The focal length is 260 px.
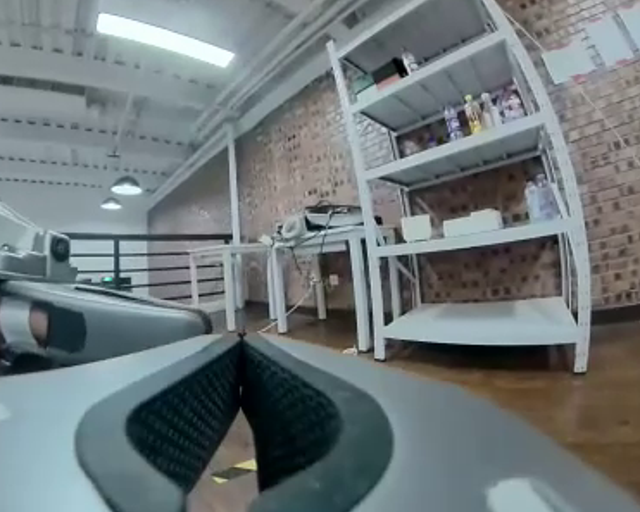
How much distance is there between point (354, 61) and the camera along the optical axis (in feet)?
4.78

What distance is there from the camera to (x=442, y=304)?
164.9 cm

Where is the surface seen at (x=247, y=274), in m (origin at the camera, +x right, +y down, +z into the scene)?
(-0.911, 0.258, 3.262)

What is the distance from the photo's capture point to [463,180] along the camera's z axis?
1556 mm

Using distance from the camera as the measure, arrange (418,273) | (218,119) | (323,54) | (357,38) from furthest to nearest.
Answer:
(218,119), (323,54), (418,273), (357,38)

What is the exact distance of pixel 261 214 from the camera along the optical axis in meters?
2.94

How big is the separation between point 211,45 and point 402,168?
1.68 meters

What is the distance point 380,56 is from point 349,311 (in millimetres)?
1881

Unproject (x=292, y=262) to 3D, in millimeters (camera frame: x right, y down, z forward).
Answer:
(-265, 71, 2569)

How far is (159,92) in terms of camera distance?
7.007ft

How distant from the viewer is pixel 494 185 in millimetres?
1437

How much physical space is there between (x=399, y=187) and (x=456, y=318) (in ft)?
3.01

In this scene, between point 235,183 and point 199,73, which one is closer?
point 199,73

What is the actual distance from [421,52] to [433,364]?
1.81 m

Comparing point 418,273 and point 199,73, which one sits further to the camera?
point 199,73

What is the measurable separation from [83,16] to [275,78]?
205.3 cm

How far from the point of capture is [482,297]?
1.54 metres

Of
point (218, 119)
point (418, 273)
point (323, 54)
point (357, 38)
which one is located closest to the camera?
point (357, 38)

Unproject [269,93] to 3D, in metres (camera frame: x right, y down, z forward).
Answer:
(-0.517, -1.910, 2.680)

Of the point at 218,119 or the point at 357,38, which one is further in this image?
the point at 218,119

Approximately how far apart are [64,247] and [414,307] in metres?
1.83

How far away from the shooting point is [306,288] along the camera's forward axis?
2460 millimetres

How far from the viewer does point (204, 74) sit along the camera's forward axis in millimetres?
2357
